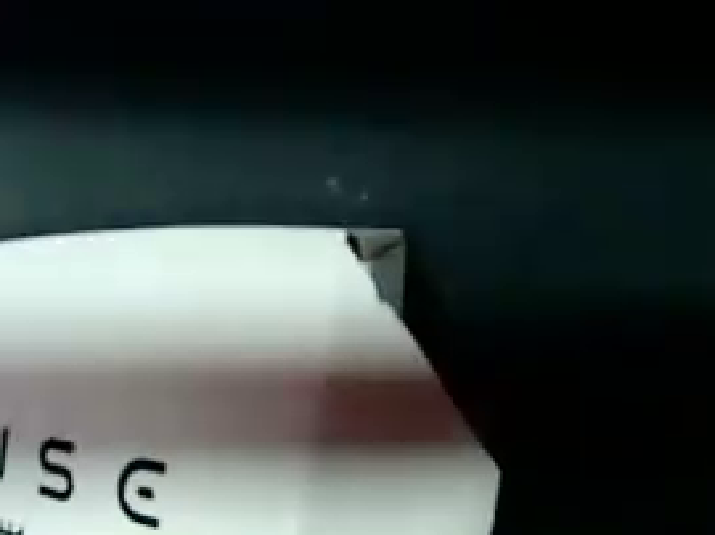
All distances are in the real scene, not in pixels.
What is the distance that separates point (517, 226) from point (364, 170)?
4.0cm

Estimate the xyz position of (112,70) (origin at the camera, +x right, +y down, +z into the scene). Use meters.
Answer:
(-0.071, -0.067, 0.156)

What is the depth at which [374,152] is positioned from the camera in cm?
14.0

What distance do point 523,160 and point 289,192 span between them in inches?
2.38

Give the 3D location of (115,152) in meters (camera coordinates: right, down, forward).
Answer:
(-0.073, -0.040, 0.161)

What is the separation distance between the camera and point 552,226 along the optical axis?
131 millimetres

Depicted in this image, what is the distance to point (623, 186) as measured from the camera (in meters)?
0.123

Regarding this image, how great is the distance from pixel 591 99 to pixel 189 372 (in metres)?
0.116

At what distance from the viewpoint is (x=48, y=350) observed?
13.5 centimetres

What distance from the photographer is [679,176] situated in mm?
119

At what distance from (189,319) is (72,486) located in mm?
57

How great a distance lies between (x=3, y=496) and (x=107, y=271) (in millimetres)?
77

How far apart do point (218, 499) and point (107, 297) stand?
59 millimetres

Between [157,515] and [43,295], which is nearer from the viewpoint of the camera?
[157,515]

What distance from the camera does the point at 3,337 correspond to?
0.140m

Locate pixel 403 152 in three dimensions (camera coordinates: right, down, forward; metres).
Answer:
(0.012, -0.029, 0.138)

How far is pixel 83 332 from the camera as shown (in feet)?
0.434

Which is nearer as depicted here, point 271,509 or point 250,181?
point 271,509

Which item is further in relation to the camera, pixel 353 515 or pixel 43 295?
pixel 43 295

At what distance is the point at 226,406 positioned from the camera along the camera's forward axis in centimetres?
12.0

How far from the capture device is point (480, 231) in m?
0.136
